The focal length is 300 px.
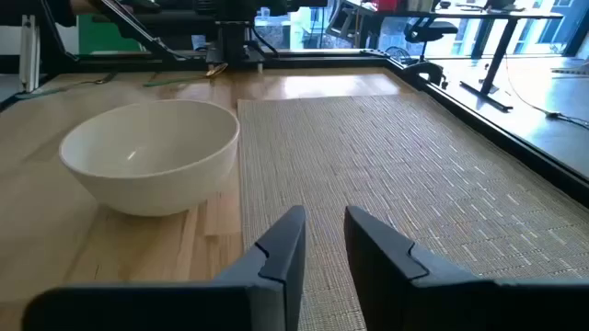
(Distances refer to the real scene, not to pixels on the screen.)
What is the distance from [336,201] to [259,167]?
104 mm

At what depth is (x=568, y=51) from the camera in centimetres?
407.7

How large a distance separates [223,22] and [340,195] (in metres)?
0.504

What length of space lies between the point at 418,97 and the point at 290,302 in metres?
0.595

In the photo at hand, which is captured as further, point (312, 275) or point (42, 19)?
point (42, 19)

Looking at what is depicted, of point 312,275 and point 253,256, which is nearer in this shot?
point 253,256

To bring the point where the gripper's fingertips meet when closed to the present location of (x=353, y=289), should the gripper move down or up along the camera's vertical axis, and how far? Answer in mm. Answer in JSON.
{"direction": "down", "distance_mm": 76}

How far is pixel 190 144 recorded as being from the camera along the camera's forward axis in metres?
0.336

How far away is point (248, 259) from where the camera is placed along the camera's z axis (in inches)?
2.61

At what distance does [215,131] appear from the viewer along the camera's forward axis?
31.9cm

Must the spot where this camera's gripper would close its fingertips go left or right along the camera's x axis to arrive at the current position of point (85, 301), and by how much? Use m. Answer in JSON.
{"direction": "left", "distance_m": 0.035}

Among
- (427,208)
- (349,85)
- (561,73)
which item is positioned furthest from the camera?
(561,73)

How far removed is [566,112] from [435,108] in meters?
3.306

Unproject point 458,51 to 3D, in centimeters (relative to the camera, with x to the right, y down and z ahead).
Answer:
(225.9, -162.9, 417.6)

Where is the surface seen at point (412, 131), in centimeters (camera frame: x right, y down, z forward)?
(17.7, -5.4, 46.2)

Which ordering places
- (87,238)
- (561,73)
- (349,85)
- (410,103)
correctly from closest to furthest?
(87,238) < (410,103) < (349,85) < (561,73)

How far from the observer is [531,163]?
0.390 meters

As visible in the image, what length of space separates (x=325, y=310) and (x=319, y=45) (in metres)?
3.665

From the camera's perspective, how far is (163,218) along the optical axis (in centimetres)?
28.2

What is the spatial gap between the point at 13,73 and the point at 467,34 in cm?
483.0

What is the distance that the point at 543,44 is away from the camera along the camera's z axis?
13.404ft

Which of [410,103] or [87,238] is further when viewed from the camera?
[410,103]

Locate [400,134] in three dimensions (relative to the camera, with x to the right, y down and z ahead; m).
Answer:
(0.153, -0.047, 0.448)

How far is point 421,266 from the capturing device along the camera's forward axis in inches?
2.47

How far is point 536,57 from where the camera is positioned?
4.166 m

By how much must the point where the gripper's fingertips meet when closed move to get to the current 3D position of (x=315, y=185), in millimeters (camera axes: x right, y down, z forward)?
(8, 3, 226)

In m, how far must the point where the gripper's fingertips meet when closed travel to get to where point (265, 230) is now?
0.176
